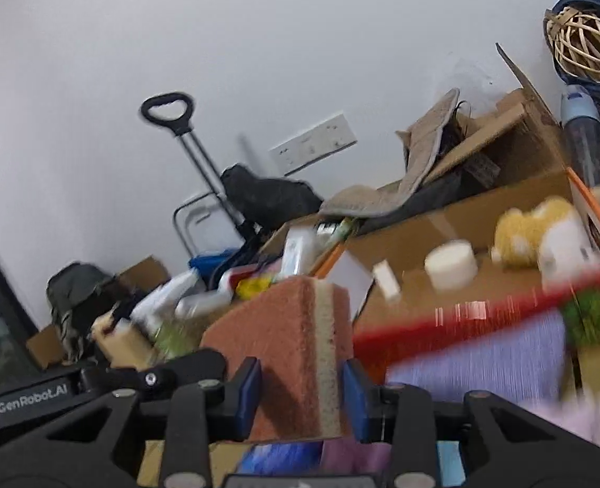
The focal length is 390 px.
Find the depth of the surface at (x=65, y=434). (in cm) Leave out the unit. 6.7
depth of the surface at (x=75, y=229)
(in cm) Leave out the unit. 170.6
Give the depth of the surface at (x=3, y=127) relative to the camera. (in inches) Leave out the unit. 62.2
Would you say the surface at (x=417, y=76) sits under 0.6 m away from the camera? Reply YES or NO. NO
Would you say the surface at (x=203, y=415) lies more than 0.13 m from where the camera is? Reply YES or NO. NO
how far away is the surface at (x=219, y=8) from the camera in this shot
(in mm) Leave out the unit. 997
